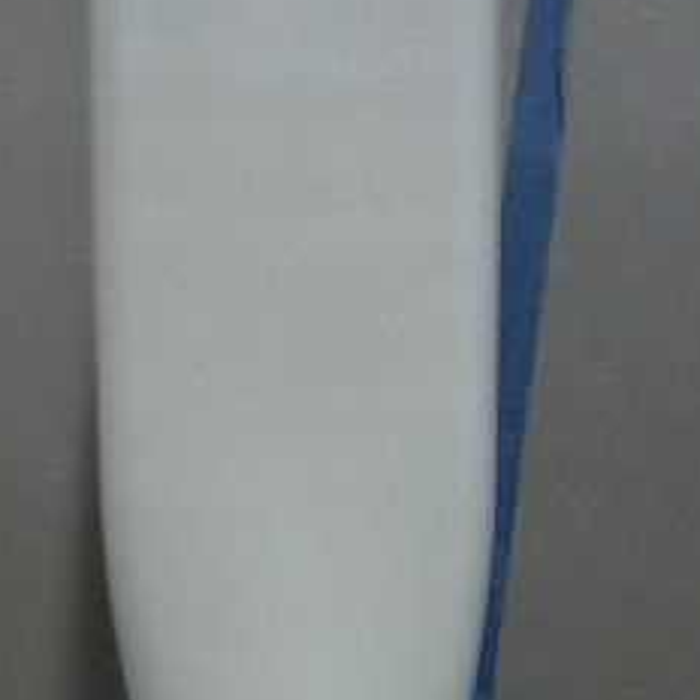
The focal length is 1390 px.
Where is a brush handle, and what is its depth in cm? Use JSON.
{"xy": [315, 291], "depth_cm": 15.0}
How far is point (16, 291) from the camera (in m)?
0.285
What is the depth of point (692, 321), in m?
0.258
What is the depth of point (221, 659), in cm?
14.8
